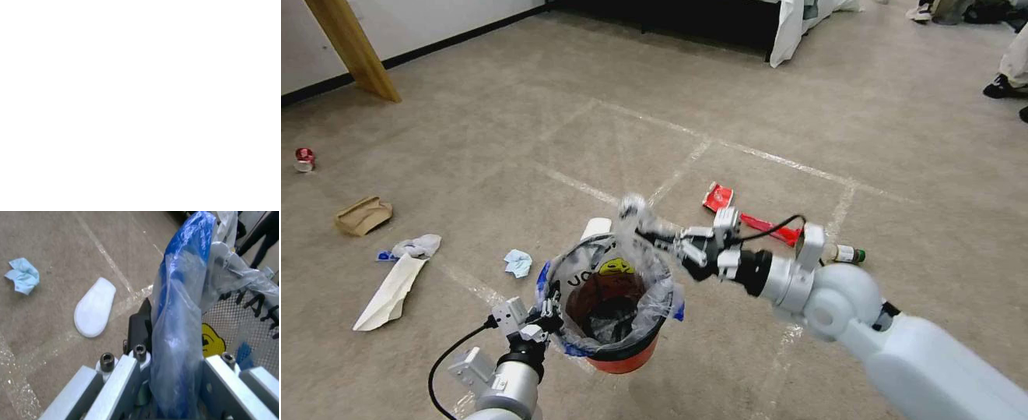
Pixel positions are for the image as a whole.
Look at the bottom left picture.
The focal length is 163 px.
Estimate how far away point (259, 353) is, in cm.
19.0
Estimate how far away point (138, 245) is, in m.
1.130
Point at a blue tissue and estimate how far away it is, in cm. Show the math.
Pixel: (22, 275)
Endpoints: (9, 264), (34, 287)
Apparent size = sqrt((34 - 9)^2 + (287 - 264)^2) = 34 px
Real size: about 10.9 cm
Depth = focal length * real size / apparent size = 163 * 10.9 / 34 = 52.3 cm
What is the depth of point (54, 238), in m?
0.686
